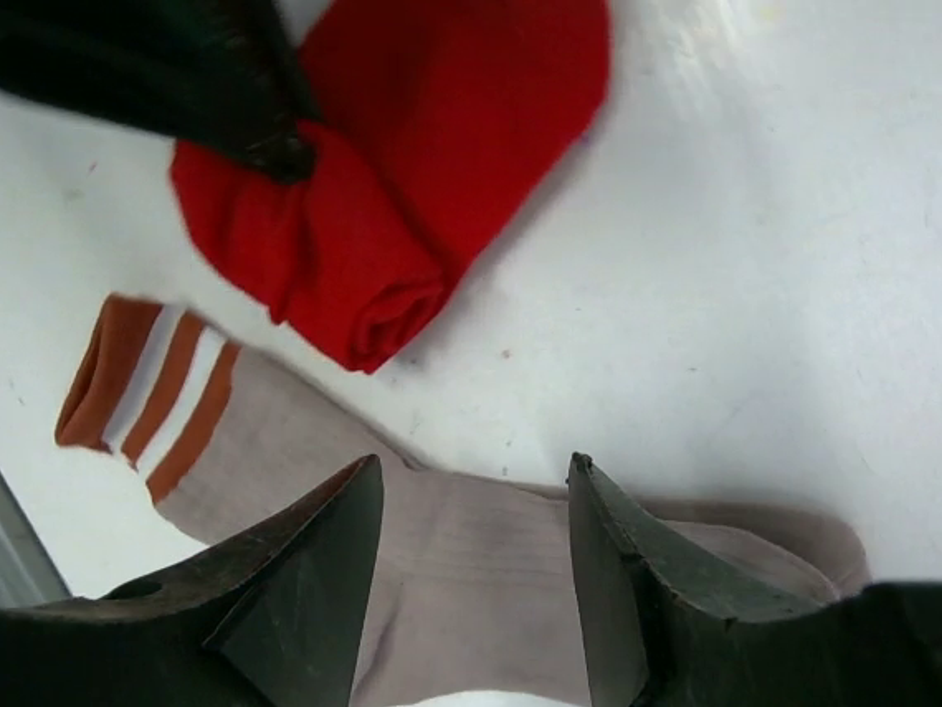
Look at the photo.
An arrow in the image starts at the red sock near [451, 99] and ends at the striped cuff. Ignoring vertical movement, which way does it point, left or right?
left
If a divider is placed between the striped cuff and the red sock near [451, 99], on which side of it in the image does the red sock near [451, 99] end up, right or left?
right
